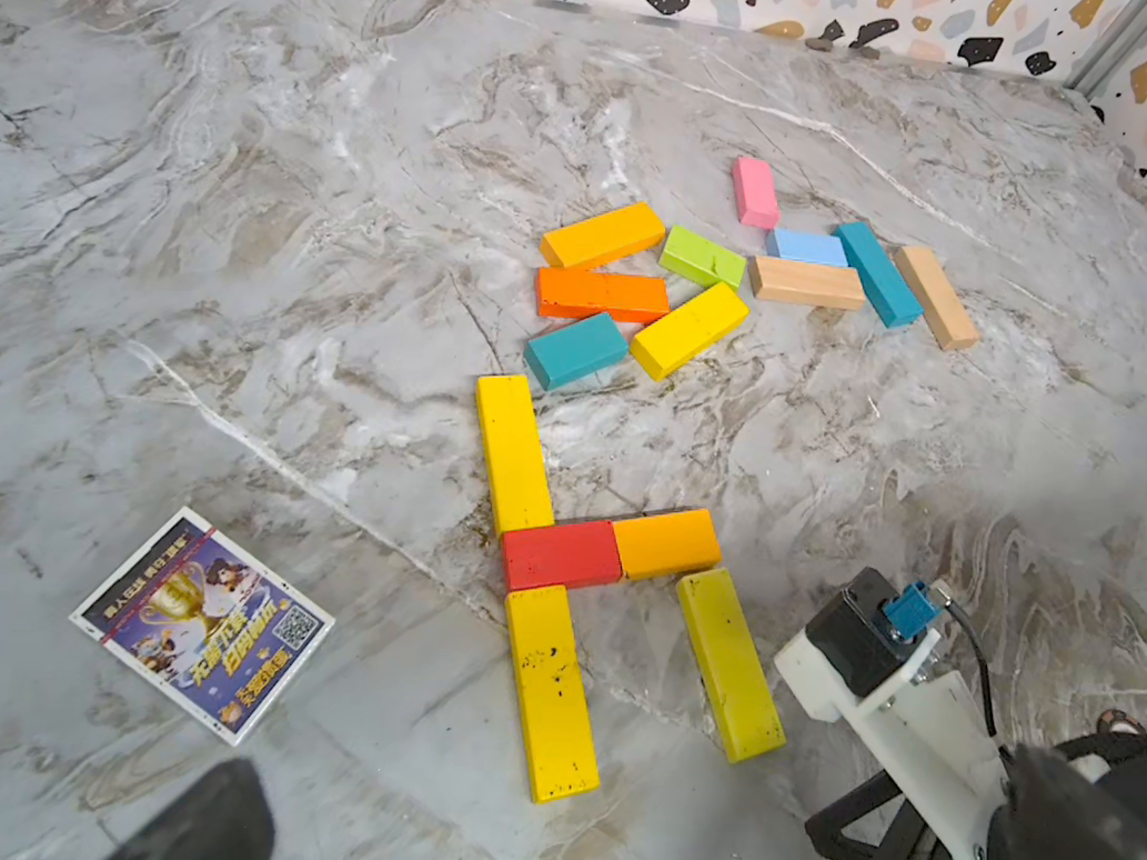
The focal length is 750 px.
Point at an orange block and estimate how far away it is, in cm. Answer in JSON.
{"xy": [577, 293], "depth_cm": 48.7}
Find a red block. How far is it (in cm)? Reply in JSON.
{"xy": [555, 557], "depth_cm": 39.0}
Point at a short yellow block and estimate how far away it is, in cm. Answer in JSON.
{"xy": [748, 723], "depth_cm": 37.7}
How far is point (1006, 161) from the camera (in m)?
0.753
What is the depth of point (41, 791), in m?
0.296
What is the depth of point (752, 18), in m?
0.755
